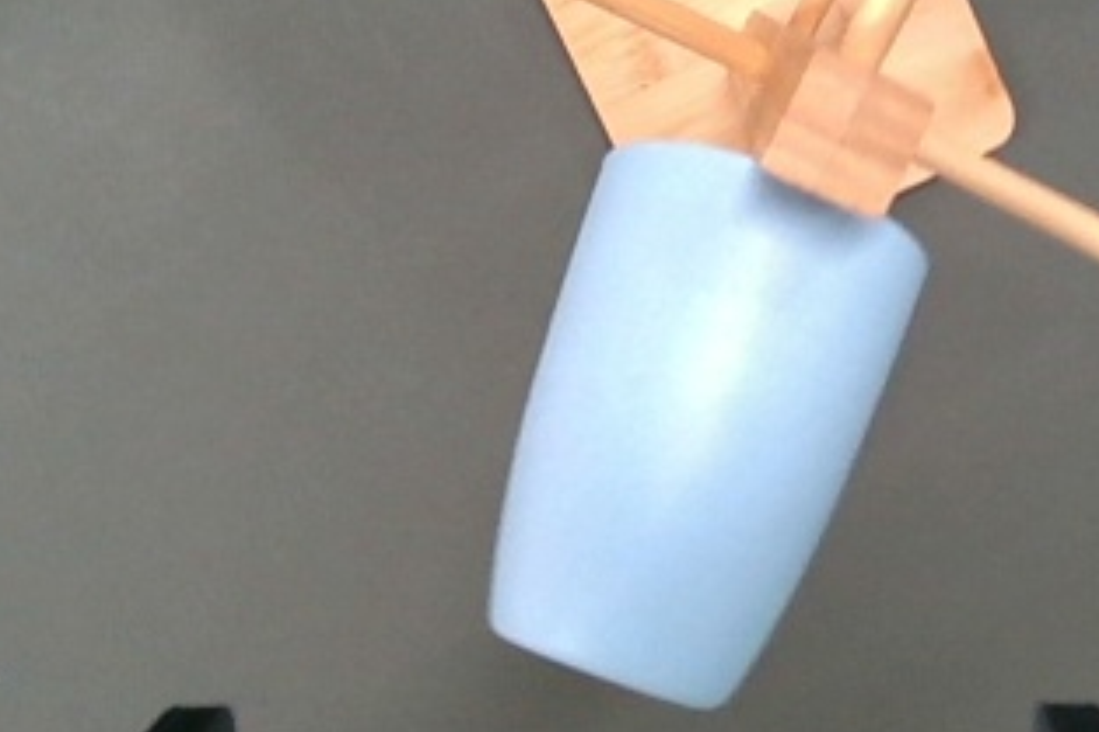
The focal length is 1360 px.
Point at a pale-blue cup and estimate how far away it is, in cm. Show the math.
Position in the image: (733, 313)
Opposite edges: (541, 368), (846, 480)
Span in pixels = √((846 - 541)² + (480 - 368)²) = 325 px
Actual span ≈ 6.9 cm
Distance = focal length · actual span / span in pixels = 1360 · 6.9 / 325 = 28.9 cm
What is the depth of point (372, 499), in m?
0.626
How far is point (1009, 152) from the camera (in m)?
0.599
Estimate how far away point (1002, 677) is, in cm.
64.5
